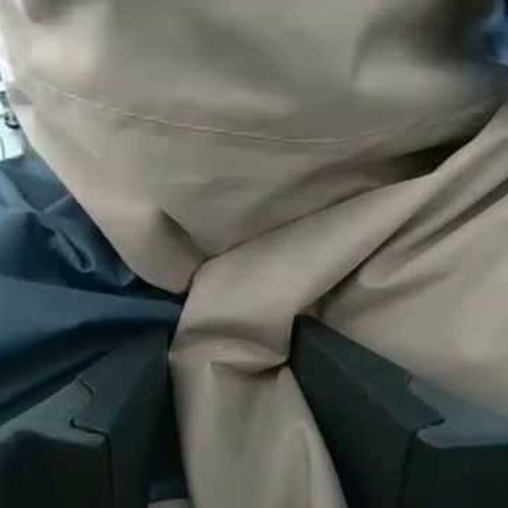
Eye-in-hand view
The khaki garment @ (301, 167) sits 1.7 in from the gripper's fingertips.
